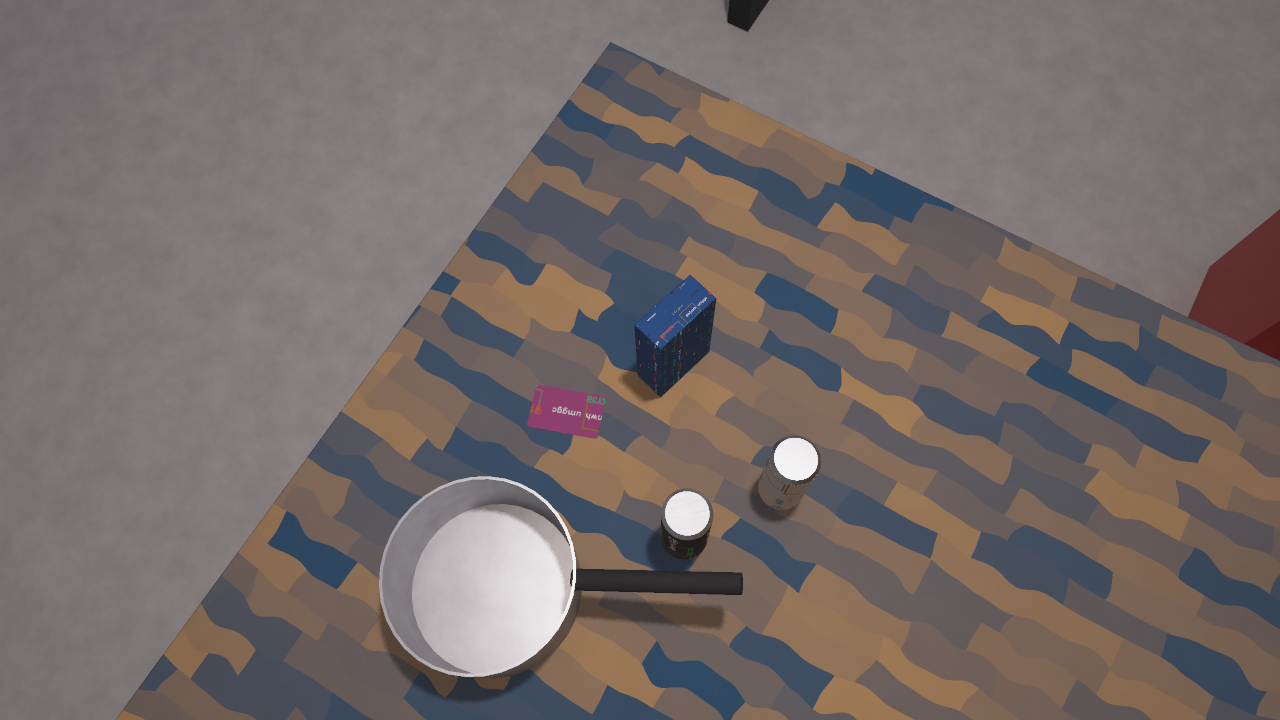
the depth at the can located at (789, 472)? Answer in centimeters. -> 97.1
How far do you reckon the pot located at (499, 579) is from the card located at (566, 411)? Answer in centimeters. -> 21.0
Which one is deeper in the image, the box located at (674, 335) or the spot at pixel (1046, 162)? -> spot at pixel (1046, 162)
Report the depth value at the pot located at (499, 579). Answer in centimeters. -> 106.8
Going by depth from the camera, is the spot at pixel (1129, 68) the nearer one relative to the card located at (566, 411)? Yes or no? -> no
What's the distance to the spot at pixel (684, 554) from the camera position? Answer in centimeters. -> 103.7
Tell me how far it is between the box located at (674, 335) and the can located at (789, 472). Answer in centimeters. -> 18.5
